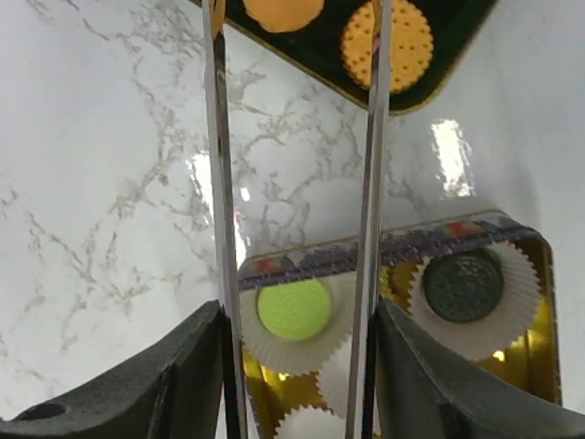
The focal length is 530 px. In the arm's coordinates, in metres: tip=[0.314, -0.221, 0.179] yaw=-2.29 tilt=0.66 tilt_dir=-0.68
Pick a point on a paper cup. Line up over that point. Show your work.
Paper cup: pixel (311, 435)
Where the gripper would land: (310, 214)
Gap right in the picture ≈ 0.001 m
Gap up in the picture ≈ -0.130 m
Picture right, in the arm's axes = (cos(yaw), sin(yaw)) = (cos(-2.29), sin(-2.29)) = (-0.659, -0.752)
Picture up, in the arm's axes = (-sin(yaw), cos(yaw)) = (0.752, -0.659)
Move = gap right × picture right + gap up × picture up = 0.001 × (-0.659, -0.752) + (-0.130) × (0.752, -0.659) = (-0.098, 0.085) m
Goal = tip + move = (0.314, -0.221) + (-0.098, 0.085) = (0.216, -0.136) m
Length of the move = √((-0.098)² + 0.085²) = 0.130 m
Lined up before the move (within 0.02 m)? 0.130 ≥ 0.02, so no
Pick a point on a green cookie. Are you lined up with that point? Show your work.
Green cookie: pixel (293, 310)
Where the gripper would land: (310, 214)
Gap right in the picture ≈ -0.010 m
Gap up in the picture ≈ -0.055 m
Picture right, in the arm's axes = (cos(yaw), sin(yaw)) = (cos(-2.29), sin(-2.29)) = (-0.659, -0.752)
Picture up, in the arm's axes = (-sin(yaw), cos(yaw)) = (0.752, -0.659)
Move = gap right × picture right + gap up × picture up = -0.010 × (-0.659, -0.752) + (-0.055) × (0.752, -0.659) = (-0.035, 0.044) m
Goal = tip + move = (0.314, -0.221) + (-0.035, 0.044) = (0.279, -0.177) m
Length of the move = √((-0.035)² + 0.044²) = 0.056 m
Lined up (within 0.02 m)? 0.056 ≥ 0.02, so no
